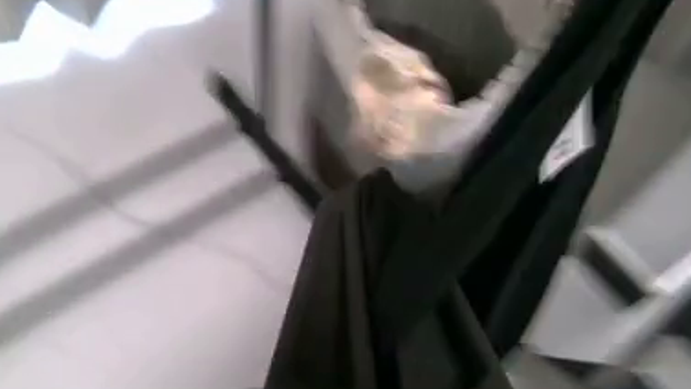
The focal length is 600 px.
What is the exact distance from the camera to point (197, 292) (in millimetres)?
1024

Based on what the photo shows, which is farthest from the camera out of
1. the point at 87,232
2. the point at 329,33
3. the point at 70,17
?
the point at 70,17

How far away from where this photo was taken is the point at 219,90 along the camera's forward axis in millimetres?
1254

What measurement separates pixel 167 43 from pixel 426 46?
1.854 feet

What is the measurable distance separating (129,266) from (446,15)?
75.5 cm

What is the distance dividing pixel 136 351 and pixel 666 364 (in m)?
0.766

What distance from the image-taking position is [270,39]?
953 millimetres

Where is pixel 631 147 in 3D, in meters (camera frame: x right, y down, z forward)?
(0.630, -0.102, 1.364)

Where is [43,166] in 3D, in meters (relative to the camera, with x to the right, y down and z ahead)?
(-0.582, -0.055, 1.117)

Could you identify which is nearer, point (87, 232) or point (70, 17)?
point (87, 232)

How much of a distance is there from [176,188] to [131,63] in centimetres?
33.9

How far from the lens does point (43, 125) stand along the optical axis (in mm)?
1163

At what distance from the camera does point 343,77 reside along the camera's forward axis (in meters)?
0.862

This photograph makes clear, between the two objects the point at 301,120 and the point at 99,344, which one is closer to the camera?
the point at 99,344

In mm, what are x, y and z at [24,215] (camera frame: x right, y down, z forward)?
(-587, 38, 1056)

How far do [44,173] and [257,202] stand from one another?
1.344 ft

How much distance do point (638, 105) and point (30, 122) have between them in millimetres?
1340

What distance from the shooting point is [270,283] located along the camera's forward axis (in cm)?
105.6

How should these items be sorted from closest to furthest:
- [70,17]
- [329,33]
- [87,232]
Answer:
[329,33]
[87,232]
[70,17]

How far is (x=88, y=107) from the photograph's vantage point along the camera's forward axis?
120.1 cm

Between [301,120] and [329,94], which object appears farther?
[301,120]

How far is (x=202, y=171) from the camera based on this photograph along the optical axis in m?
1.159

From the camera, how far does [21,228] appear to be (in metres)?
1.041
